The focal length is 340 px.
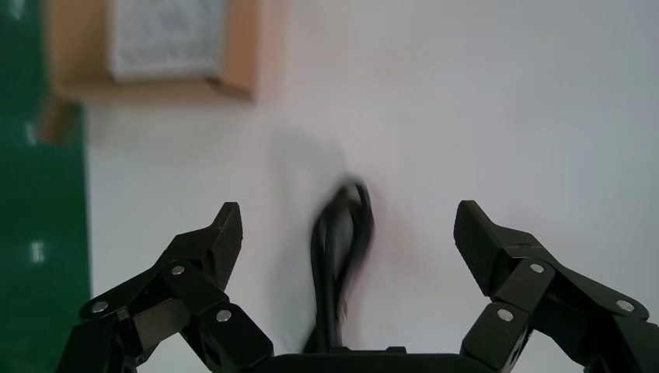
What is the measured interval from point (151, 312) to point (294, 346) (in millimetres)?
240

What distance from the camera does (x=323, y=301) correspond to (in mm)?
267

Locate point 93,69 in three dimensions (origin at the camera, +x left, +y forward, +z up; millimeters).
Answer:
(232, 329, 119)

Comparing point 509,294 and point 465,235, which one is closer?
point 509,294

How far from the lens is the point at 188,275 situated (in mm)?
101

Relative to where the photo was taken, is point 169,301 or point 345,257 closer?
point 169,301

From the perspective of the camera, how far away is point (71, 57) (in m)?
0.329

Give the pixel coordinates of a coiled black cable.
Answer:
(342, 256)

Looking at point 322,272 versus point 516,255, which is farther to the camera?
point 322,272

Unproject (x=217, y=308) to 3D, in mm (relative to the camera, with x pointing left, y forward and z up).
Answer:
(29, 87, -31)

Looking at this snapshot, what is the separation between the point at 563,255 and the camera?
0.236 m

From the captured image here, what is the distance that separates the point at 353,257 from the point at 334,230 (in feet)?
0.086

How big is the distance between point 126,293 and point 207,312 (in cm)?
3.0

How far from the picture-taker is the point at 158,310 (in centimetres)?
9.8

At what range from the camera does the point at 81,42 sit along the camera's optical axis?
1.072 ft

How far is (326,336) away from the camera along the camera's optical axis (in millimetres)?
266

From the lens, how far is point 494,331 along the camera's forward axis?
0.079m

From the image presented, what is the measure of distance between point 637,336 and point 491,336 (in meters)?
0.036
